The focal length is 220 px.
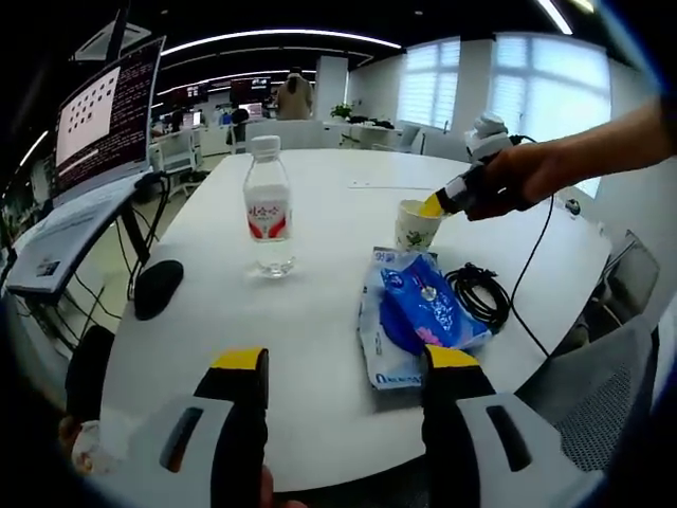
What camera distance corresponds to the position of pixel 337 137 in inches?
117.73

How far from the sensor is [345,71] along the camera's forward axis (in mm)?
4794

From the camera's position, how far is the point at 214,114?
11.305ft

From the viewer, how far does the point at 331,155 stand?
0.942 meters

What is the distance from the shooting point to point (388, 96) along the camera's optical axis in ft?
13.124

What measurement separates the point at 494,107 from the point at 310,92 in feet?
7.736

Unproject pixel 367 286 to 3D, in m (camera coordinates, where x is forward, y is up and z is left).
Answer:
(0.266, -0.041, -0.027)

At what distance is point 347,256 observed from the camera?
1.098ft

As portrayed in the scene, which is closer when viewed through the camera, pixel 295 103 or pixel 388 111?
pixel 295 103

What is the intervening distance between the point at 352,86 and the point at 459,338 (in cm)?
725.6

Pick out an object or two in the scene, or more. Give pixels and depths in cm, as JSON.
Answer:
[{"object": "wipes pack", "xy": [415, 314], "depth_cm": 21.2}, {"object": "paper cup", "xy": [415, 222], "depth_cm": 30.0}]

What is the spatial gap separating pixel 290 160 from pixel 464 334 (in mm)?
845

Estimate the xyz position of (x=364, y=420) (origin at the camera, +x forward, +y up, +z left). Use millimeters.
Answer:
(149, -142, -16)

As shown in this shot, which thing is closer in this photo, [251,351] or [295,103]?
[251,351]

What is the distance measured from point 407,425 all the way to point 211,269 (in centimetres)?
31.1

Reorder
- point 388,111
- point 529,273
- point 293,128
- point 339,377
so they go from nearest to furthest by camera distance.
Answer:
point 339,377
point 529,273
point 293,128
point 388,111

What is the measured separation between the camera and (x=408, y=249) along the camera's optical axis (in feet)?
1.073

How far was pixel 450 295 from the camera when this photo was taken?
0.227 meters
